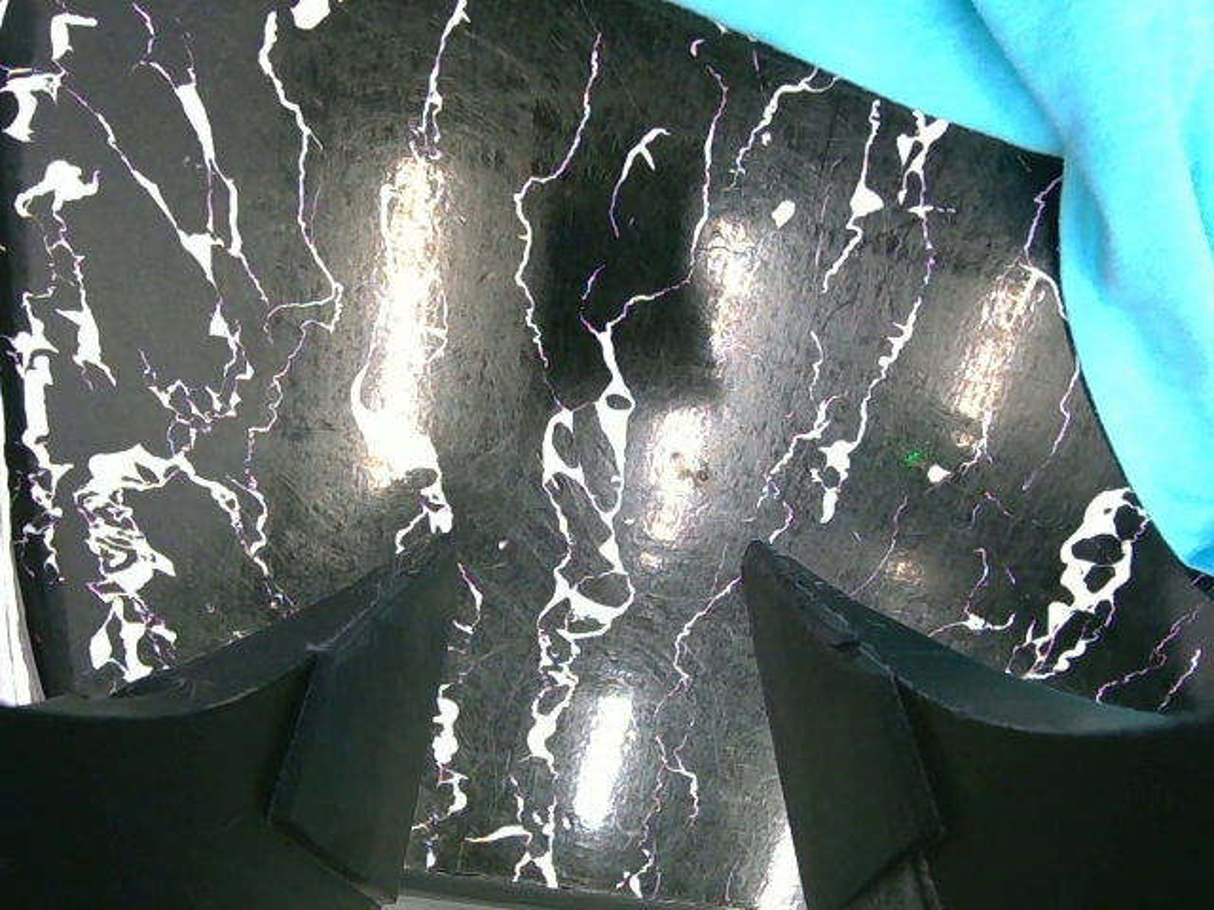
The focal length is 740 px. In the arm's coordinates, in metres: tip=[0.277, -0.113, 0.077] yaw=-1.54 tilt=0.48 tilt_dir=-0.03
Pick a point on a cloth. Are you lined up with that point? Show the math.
Cloth: pixel (1103, 84)
Where the gripper would land: (595, 440)
Offset right in the image: about 0.105 m
Offset up in the image: about 0.092 m
Image right, in the arm's axes = (cos(yaw), sin(yaw)) = (cos(-1.54), sin(-1.54)) = (0.031, -1.000)
Image up, in the arm's axes = (-sin(yaw), cos(yaw)) = (1.000, 0.031)
Move = offset right * image right + offset up * image up = 0.105 * (0.031, -1.000) + 0.092 * (1.000, 0.031) = (0.095, -0.102) m
New position = tip + move = (0.277, -0.113) + (0.095, -0.102) = (0.372, -0.215) m
Length of the move = sqrt(0.095^2 + (-0.102)^2) = 0.139 m
Lined up (within 0.02 m)? 0.139 >= 0.02, so no
